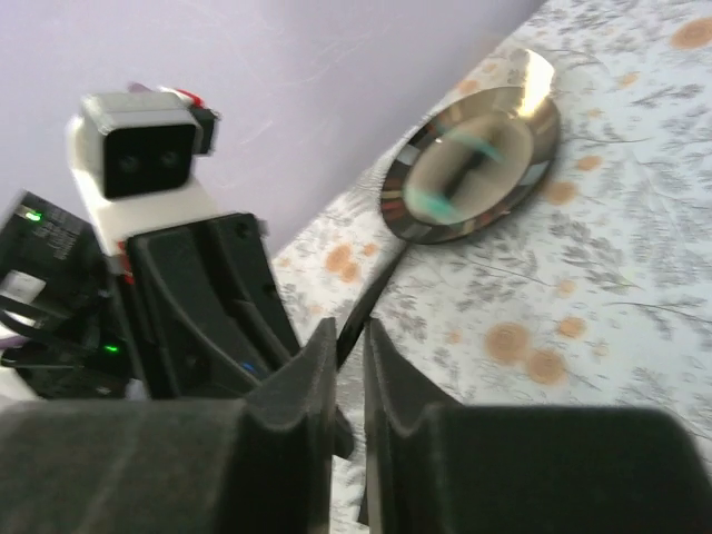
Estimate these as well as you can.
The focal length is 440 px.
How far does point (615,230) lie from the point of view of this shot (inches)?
14.6 inches

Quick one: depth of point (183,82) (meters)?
0.566 meters

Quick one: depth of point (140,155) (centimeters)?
18.5 centimeters

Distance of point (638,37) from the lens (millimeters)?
464 millimeters

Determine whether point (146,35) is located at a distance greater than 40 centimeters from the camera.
yes

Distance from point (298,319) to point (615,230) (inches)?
14.9 inches

